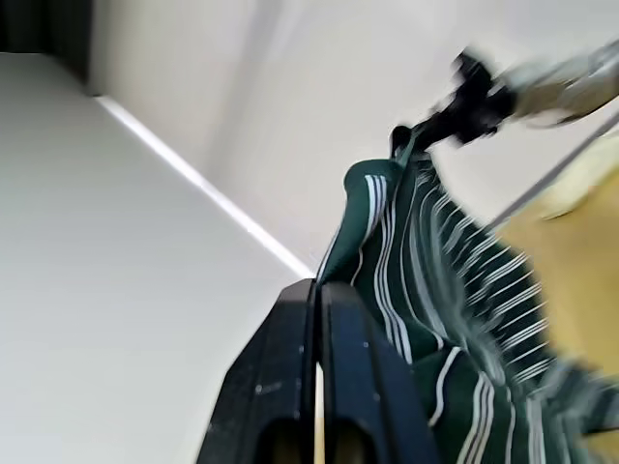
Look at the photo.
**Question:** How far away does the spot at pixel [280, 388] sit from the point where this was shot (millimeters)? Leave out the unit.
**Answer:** 57

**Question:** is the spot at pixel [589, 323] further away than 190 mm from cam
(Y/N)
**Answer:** Y.

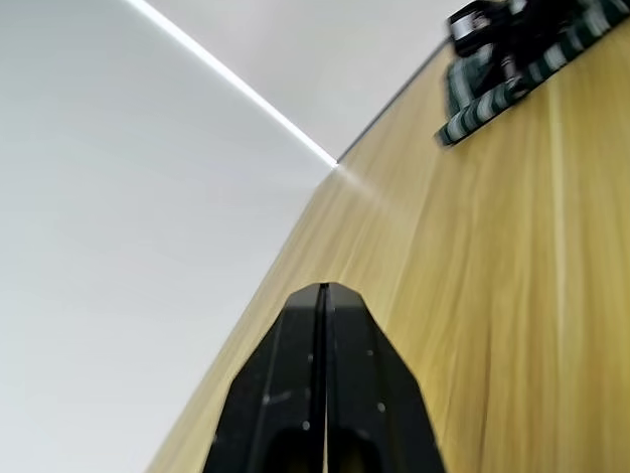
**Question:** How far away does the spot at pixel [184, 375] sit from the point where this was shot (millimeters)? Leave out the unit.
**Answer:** 609

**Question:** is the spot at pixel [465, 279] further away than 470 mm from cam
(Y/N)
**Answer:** N.

